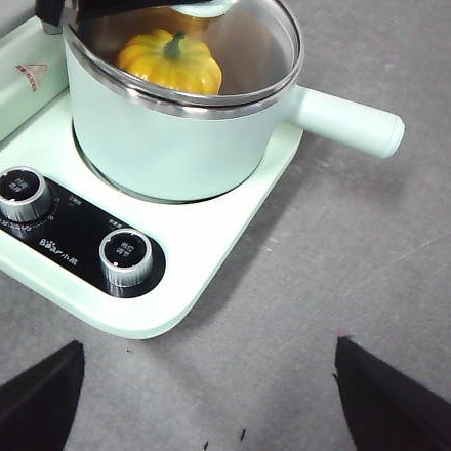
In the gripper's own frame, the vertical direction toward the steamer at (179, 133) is up.
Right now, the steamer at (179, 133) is 18.0cm from the gripper tips.
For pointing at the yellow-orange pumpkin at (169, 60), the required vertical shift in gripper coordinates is up.
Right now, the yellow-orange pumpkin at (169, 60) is 27.2cm from the gripper tips.
